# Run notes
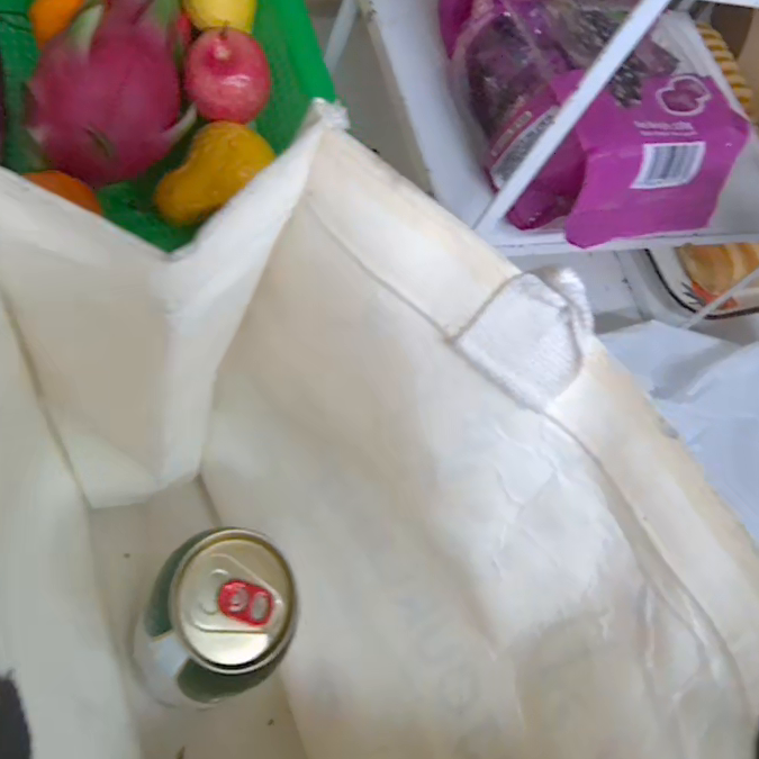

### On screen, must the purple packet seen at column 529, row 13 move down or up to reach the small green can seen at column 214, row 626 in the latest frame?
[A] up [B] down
[B]

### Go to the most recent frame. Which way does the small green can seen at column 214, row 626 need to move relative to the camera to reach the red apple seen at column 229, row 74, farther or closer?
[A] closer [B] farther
[B]

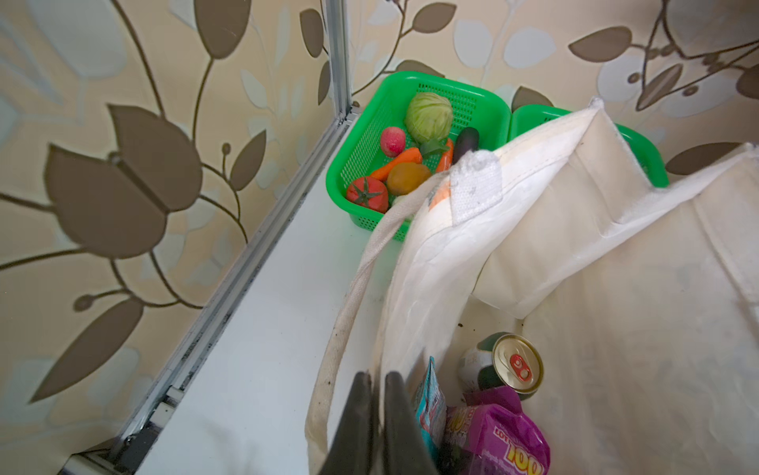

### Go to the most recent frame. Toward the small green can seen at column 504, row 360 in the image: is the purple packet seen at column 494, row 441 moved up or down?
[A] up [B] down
[A]

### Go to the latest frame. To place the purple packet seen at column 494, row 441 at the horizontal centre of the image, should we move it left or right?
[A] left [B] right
[A]

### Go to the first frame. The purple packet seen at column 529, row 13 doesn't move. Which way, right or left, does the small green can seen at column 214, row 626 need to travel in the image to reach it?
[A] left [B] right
[B]

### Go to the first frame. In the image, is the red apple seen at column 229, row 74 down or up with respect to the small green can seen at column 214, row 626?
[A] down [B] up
[B]

